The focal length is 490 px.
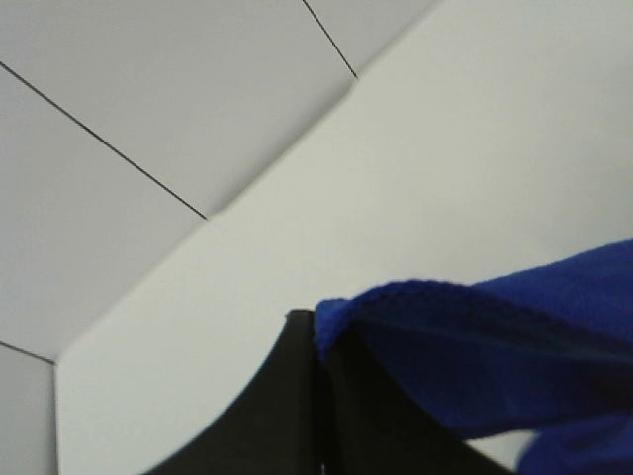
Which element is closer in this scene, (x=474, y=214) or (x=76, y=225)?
(x=474, y=214)

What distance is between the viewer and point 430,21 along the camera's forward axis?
85.4cm

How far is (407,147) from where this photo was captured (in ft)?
2.334

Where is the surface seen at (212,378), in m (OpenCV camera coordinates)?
(-0.139, 0.221, 0.667)

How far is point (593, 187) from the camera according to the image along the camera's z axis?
1.716 ft

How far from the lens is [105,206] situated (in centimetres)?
78.5

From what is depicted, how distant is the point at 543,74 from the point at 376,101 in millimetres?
259

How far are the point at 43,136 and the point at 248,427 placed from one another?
2.449 ft

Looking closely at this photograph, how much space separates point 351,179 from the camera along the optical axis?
740 mm

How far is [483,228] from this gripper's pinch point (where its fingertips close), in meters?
0.489

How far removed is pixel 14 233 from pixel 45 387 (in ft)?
0.910

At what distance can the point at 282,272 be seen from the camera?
2.324 feet

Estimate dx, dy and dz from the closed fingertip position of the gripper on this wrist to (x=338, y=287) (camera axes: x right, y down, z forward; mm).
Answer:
(32, 62, 516)

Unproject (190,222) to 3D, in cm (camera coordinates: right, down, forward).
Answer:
(-22.2, 1.1, 87.2)

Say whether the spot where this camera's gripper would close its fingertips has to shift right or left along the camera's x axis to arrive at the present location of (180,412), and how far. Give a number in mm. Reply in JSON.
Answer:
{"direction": "left", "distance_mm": 181}

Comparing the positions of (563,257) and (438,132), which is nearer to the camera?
(563,257)

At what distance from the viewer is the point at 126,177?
783mm

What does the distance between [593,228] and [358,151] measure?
36.1 centimetres

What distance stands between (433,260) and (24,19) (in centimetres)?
60.6

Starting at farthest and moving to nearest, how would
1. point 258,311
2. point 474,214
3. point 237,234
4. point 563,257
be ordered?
point 237,234 > point 258,311 > point 474,214 > point 563,257

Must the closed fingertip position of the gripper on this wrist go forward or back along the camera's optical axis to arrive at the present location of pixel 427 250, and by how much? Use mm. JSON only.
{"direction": "forward", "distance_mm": 472}

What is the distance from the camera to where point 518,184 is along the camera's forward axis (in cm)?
57.5

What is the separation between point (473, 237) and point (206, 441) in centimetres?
54.1

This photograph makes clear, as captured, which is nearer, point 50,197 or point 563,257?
point 563,257

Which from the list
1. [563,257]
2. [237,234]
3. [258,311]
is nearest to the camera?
[563,257]

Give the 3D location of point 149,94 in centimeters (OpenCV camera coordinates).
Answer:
(-25.3, -18.6, 75.3)

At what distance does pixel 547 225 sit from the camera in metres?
0.528
